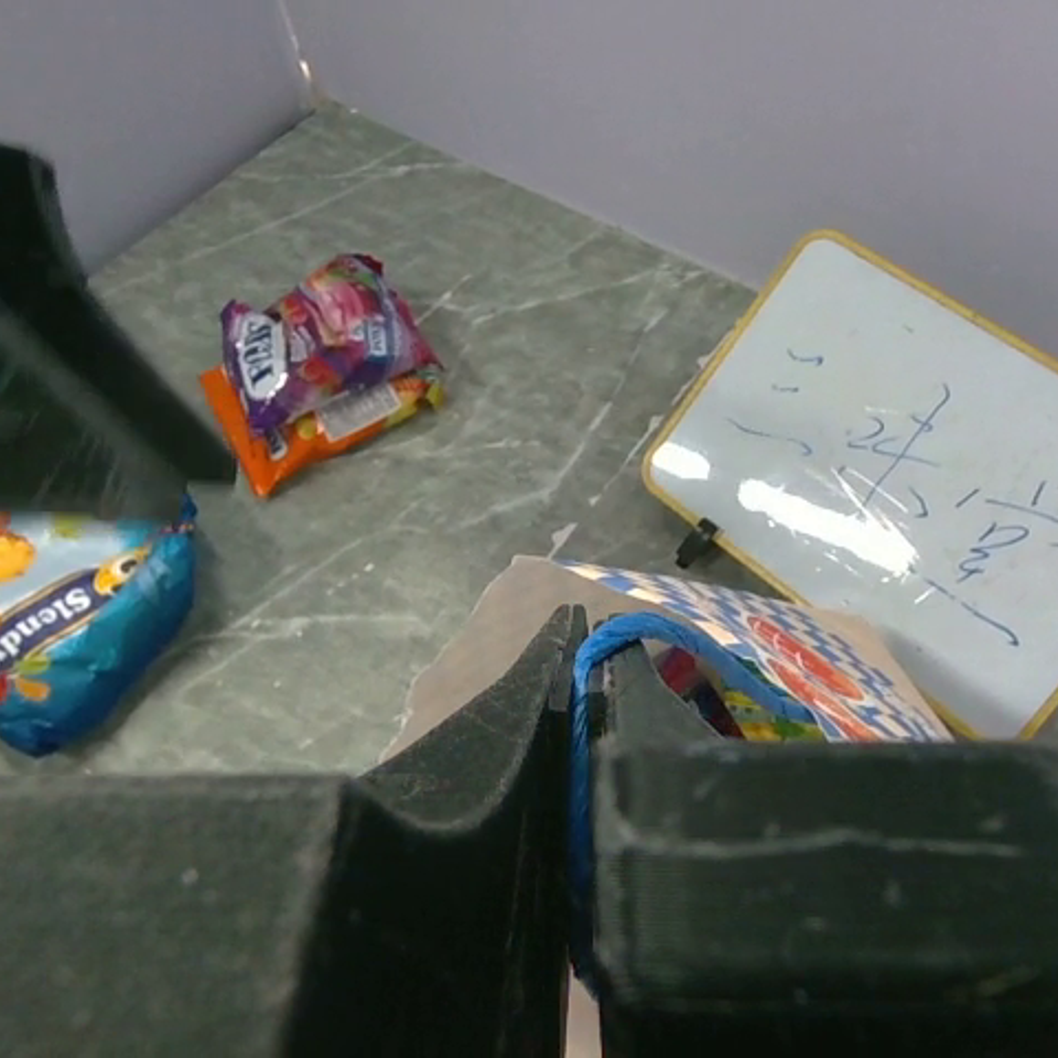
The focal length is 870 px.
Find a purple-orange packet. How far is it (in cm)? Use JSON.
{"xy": [338, 336], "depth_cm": 61.6}
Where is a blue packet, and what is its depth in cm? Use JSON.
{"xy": [45, 611], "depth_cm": 52.1}
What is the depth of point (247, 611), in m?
0.585
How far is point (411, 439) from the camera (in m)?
0.658
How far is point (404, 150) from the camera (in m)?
0.836
